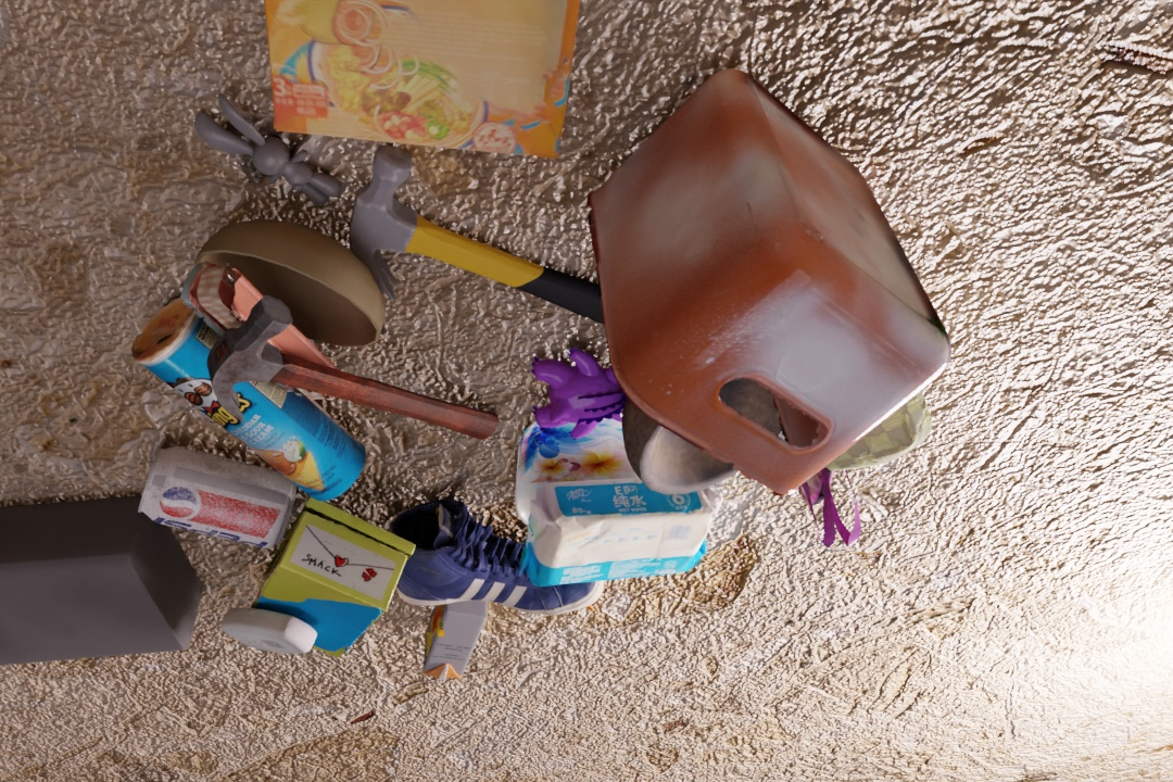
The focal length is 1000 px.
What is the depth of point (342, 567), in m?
1.011
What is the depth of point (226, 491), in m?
0.955
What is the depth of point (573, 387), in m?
0.903
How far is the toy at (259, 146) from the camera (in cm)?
75.3
